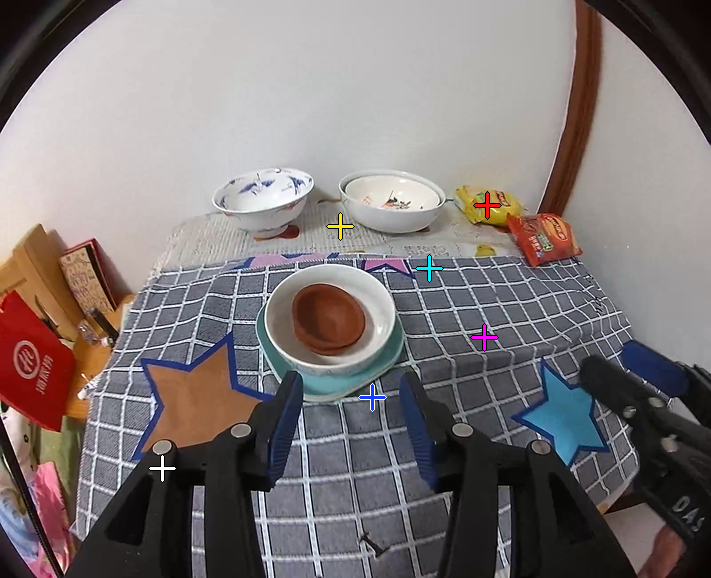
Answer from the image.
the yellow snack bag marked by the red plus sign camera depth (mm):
487
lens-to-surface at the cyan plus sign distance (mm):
405
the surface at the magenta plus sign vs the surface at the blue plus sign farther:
surface at the magenta plus sign
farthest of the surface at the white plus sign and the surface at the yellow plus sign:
surface at the yellow plus sign
